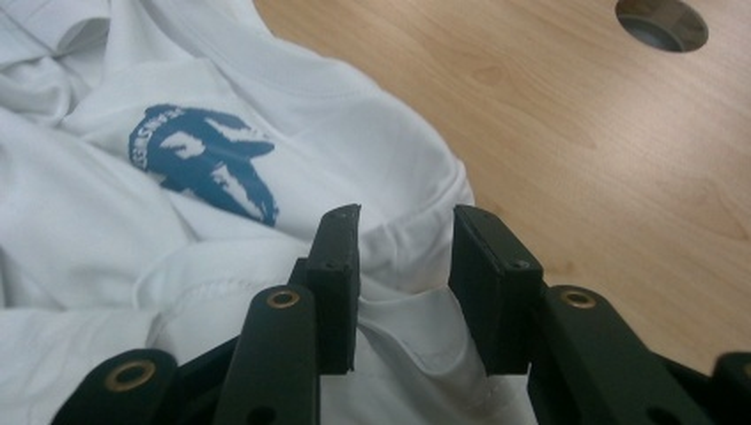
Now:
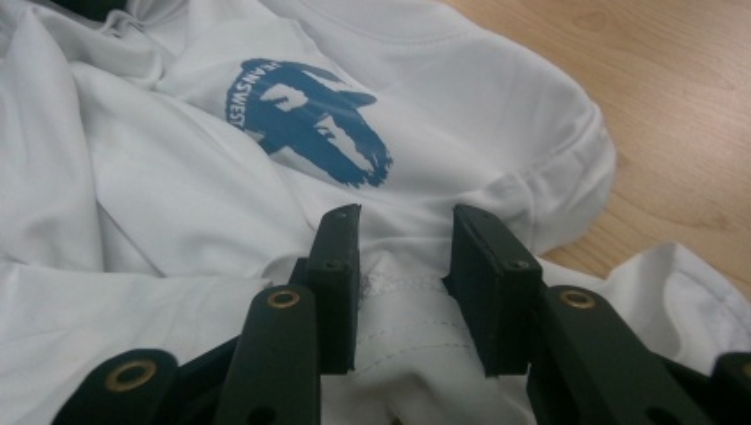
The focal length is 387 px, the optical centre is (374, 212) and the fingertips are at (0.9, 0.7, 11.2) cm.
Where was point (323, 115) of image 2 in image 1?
[218, 164]
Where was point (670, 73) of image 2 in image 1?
[548, 130]
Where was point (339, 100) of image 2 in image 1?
[235, 149]
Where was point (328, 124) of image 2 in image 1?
[223, 173]
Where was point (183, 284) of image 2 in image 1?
[78, 317]
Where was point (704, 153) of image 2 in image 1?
[565, 205]
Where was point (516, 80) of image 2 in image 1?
[399, 139]
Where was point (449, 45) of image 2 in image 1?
[346, 101]
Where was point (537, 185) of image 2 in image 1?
[401, 238]
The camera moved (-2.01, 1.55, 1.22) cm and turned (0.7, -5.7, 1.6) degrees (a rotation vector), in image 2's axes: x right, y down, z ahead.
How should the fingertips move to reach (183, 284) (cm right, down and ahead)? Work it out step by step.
In image 1: (78, 317)
Lens distortion: small
Corrected for the turn = (78, 317) rotated by (-0.7, 5.7, -1.6) degrees = (137, 322)
Disparity in x = 137 − 183 = -46 px
Pixels from centre = 137 − 374 = -237 px
Depth = (focal length × move right − pixels from centre × move ahead) ÷ disparity = (387 × (-2.01) − (-237) × 1.22) ÷ (-46) = (-777.87 − (-289.14)) ÷ (-46) = -488.73 ÷ (-46) = 10.6 cm
Right of the camera = (x − centre x) × depth ÷ focal length = (183 − 374) × 10.6 ÷ 387 = -5.2 cm
Down from the camera = (y − centre y) × depth ÷ focal length = (284 − 212) × 10.6 ÷ 387 = 2.0 cm
Offset = (right, down, depth) − fingertips = (-5.2, 2.0, 10.6) − (0.9, 0.7, 11.2) = (-6.1, 1.3, -0.6) cm
Would closing now pinch that exact spot? no
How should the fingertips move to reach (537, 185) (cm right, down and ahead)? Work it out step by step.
In image 1: (401, 238)
Lens distortion: small
Corrected for the turn = (401, 238) rotated by (-0.7, 5.7, -1.6) degrees = (441, 242)
Disparity in x = 441 − 537 = -96 px
Pixels from centre = 441 − 374 = 67 px
Depth = (focal length × move right − pixels from centre × move ahead) ÷ disparity = (387 × (-2.01) − 67 × 1.22) ÷ (-96) = (-777.87 − 81.74) ÷ (-96) = -859.61 ÷ (-96) = 9.0 cm
Right of the camera = (x − centre x) × depth ÷ focal length = (537 − 374) × 9.0 ÷ 387 = 3.8 cm
Down from the camera = (y − centre y) × depth ÷ focal length = (185 − 212) × 9.0 ÷ 387 = -0.6 cm
Offset = (right, down, depth) − fingertips = (3.8, -0.6, 9.0) − (0.9, 0.7, 11.2) = (2.9, -1.3, -2.2) cm
Would closing now pinch that exact spot? no
